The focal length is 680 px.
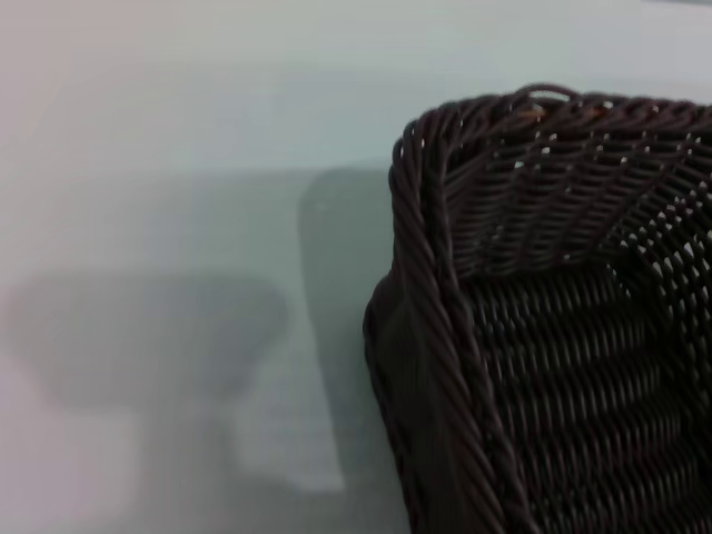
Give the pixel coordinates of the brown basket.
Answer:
[524,333]

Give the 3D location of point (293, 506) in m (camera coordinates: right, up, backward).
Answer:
(-0.021, -0.089, -0.256)

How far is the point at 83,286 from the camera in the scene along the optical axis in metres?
0.268

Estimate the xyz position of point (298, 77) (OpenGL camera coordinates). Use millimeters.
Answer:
(-25, 96, -339)

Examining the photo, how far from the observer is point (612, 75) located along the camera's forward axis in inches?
15.94

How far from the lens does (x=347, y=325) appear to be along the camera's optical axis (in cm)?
29.3

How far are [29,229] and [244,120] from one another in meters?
0.106

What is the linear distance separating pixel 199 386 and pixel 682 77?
0.350 metres

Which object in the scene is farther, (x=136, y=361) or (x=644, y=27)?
(x=644, y=27)

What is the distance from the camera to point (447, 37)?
378mm

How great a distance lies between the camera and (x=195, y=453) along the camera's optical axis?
254 millimetres

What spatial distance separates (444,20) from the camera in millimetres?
381

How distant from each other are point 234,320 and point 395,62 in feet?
0.558

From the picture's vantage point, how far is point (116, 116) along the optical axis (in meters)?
0.302

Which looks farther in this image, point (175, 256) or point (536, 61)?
point (536, 61)

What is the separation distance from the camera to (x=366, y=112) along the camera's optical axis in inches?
13.46

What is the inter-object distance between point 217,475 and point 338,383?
6.0 cm
